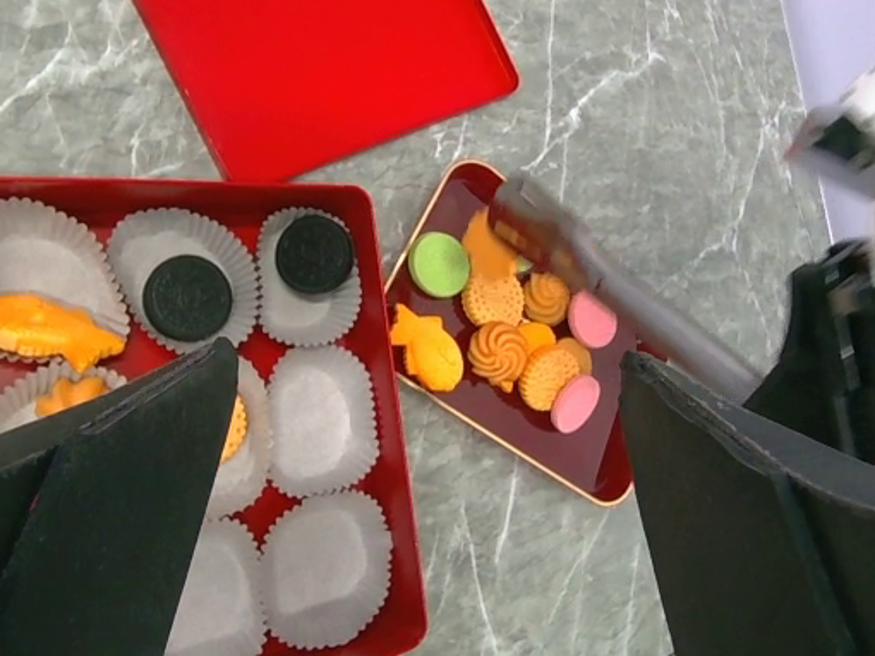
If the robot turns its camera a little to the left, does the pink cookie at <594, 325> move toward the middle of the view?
no
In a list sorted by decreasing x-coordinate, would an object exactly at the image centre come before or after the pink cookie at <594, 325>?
after
